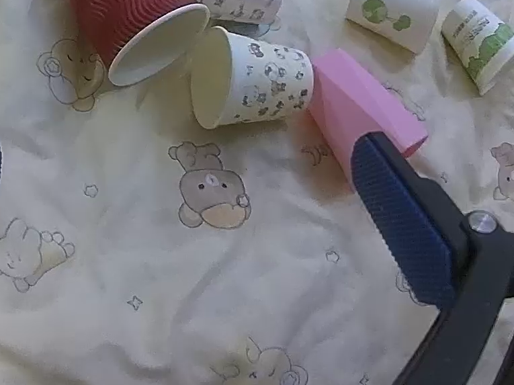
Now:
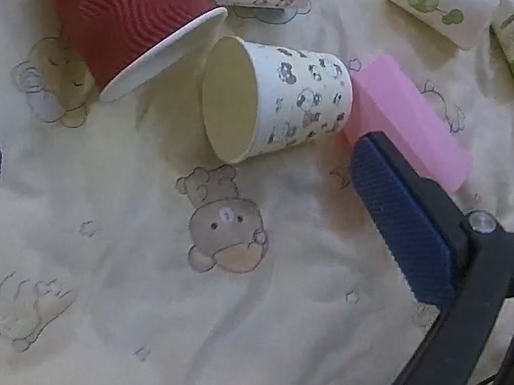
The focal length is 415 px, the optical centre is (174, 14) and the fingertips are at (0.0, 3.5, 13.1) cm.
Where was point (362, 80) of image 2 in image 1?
[322, 67]
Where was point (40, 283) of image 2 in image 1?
[45, 232]
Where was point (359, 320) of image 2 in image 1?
[341, 279]
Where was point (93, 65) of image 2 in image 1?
[104, 47]
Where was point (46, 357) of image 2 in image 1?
[45, 302]
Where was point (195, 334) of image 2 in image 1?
[184, 282]
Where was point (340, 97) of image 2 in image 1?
[302, 75]
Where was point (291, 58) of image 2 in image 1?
[259, 42]
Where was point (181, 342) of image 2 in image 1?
[171, 289]
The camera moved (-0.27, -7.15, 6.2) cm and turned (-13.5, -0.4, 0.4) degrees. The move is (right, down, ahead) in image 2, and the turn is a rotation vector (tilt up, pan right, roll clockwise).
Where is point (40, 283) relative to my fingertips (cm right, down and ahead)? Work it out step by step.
Same point in image 1: (45, 232)
Lens distortion: too large to triangulate
Estimated depth ≈ 18.8 cm
Right of the camera ≈ -7.5 cm
Down from the camera ≈ 15.1 cm
From the fingertips = (right, down, depth) − fingertips = (-7.5, 15.1, 18.8) − (0.0, 3.5, 13.1) = (-7.5, 11.6, 5.7) cm
Between the fingers? no
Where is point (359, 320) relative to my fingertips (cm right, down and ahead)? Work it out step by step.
Same point in image 1: (341, 279)
Lens distortion: too large to triangulate
Estimated depth ≈ 18.5 cm
Right of the camera ≈ 11.5 cm
Down from the camera ≈ 19.0 cm
From the fingertips = (right, down, depth) − fingertips = (11.5, 19.0, 18.5) − (0.0, 3.5, 13.1) = (11.5, 15.5, 5.4) cm
Between the fingers? no
